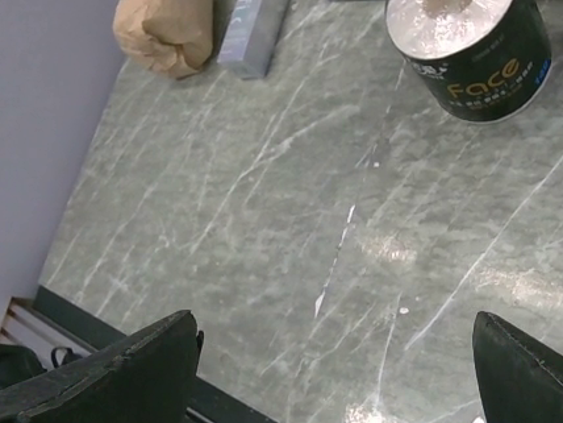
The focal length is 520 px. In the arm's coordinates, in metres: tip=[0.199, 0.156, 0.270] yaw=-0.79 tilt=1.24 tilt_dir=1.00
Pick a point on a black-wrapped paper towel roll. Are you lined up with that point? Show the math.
Black-wrapped paper towel roll: pixel (463, 16)
Going straight down, the gripper lands at: (548, 383)
Error right in the image ≈ -0.007 m
Error up in the image ≈ 0.236 m
Image right, in the arm's axes = (cos(yaw), sin(yaw)) = (cos(-0.79), sin(-0.79)) = (0.704, -0.710)
Image up, in the arm's axes = (-sin(yaw), cos(yaw)) = (0.710, 0.704)
Move = error right × image right + error up × image up = -0.007 × (0.704, -0.710) + 0.236 × (0.710, 0.704) = (0.163, 0.171) m
Goal = tip + move = (0.199, 0.156) + (0.163, 0.171) = (0.362, 0.327) m
Length of the move = √(0.163² + 0.171²) = 0.236 m
Lined up (within 0.02 m)? 0.236 ≥ 0.02, so no
